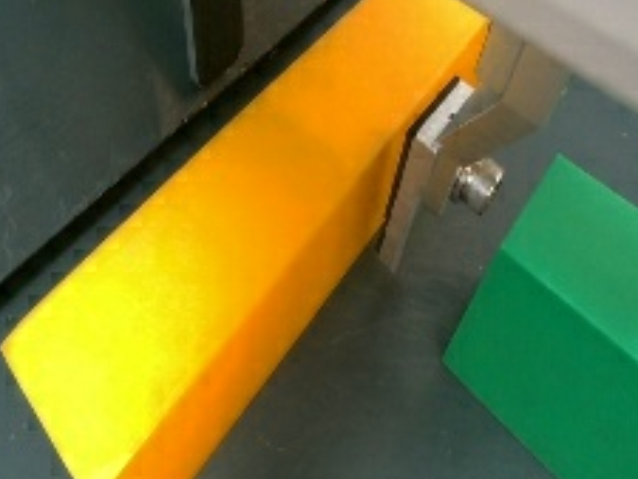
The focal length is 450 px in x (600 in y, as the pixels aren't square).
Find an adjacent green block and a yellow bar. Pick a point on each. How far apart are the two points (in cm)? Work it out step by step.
Adjacent green block: at (548, 341), depth ≈ 9.7 cm
Yellow bar: at (146, 355), depth ≈ 9.5 cm
Gap across the image ≈ 8.8 cm
Depth gap = 9.7 - 9.5 = 0.2 cm
Straight-line distance = √(gap across the image² + depth gap²) = √(8.8² + 0.2²) = 8.8 cm
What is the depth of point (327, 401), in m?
0.127
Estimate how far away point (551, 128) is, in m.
0.177
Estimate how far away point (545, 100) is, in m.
0.086
